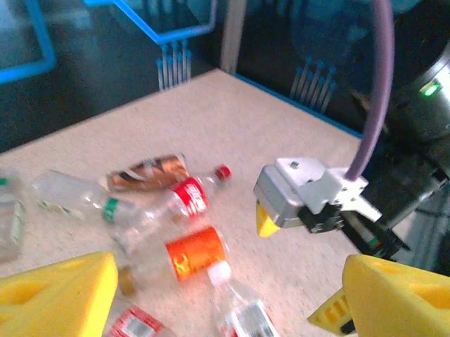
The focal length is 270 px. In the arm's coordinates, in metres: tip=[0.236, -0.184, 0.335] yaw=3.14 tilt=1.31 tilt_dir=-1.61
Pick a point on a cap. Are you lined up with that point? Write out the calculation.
Cap: at (219, 272)
Spot straight below the gripper: below the picture
Offset right in the picture ~ 0.022 m
Offset up in the picture ~ 0.143 m
Picture right, in the arm's axes = (cos(yaw), sin(yaw)) = (cos(3.14), sin(3.14)) = (-1.000, 0.002)
Picture up, in the arm's axes = (-sin(yaw), cos(yaw)) = (-0.002, -1.000)
Move = offset right * picture right + offset up * picture up = 0.022 * (-1.000, 0.002) + 0.143 * (-0.002, -1.000) = (-0.022, -0.143) m
Goal = tip + move = (0.236, -0.184) + (-0.022, -0.143) = (0.214, -0.327) m
Distance to move = sqrt((-0.022)**2 + (-0.143)**2) = 0.145 m
Lined up (within 0.02 m)? 0.145 >= 0.02, so no
